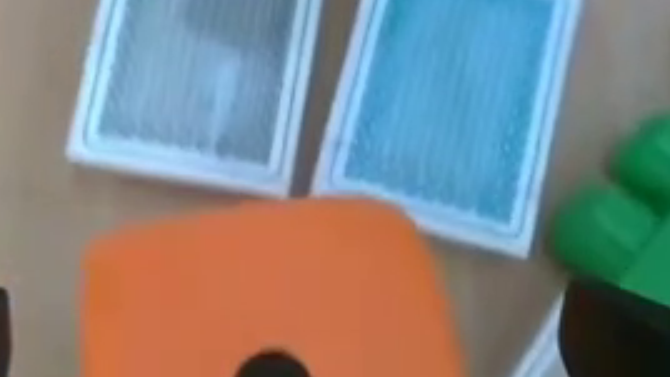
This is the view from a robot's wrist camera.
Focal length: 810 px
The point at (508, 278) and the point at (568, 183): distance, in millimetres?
37mm
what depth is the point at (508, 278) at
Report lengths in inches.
10.3in
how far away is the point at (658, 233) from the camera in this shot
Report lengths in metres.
0.241m
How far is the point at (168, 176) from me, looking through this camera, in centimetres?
22.8cm
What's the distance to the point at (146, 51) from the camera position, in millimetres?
234mm
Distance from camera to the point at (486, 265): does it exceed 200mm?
yes
